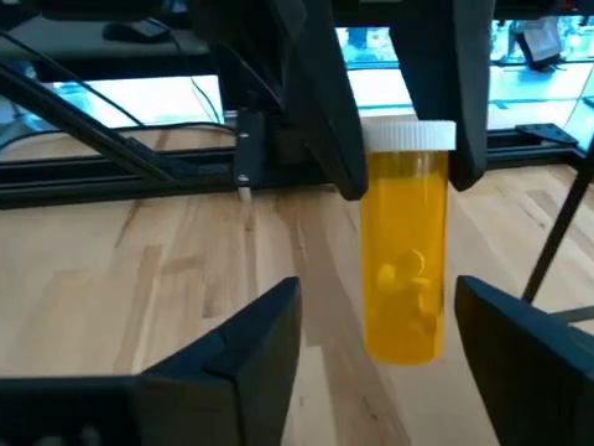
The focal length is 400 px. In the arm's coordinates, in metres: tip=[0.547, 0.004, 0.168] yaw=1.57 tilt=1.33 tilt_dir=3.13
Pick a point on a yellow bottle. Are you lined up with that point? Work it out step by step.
Yellow bottle: pixel (407, 236)
Spot straight below the gripper: (385, 292)
Gap right in the picture ~ 0.004 m
Gap up in the picture ~ -0.002 m
Picture right, in the arm's axes = (cos(yaw), sin(yaw)) = (cos(1.57), sin(1.57)) = (0.001, 1.000)
Picture up, in the arm's axes = (-sin(yaw), cos(yaw)) = (-1.000, 0.001)
Move = gap right * picture right + gap up * picture up = 0.004 * (0.001, 1.000) + (-0.002) * (-1.000, 0.001) = (0.002, 0.004) m
New position = tip + move = (0.547, 0.004) + (0.002, 0.004) = (0.549, 0.008) m
Distance to move = sqrt(0.002**2 + 0.004**2) = 0.004 m
Lined up (within 0.02 m)? 0.004 < 0.02, so yes
